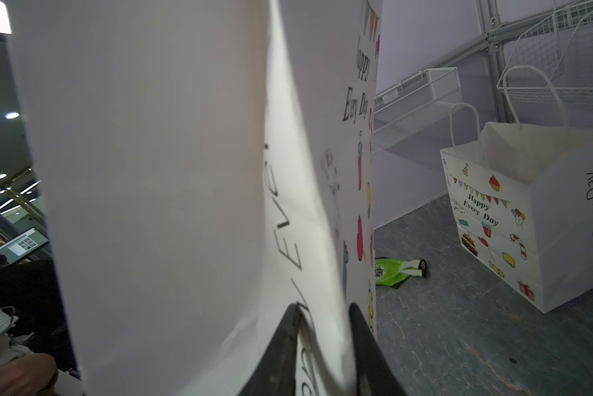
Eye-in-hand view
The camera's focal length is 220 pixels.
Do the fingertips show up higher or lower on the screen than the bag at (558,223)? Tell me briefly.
The fingertips are lower in the camera image.
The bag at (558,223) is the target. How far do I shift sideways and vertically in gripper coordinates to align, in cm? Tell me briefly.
It's 36.1 centimeters right and 10.6 centimeters down.
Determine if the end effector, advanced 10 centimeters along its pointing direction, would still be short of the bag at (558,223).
yes
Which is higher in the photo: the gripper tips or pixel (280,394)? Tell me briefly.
The gripper tips are higher in the photo.
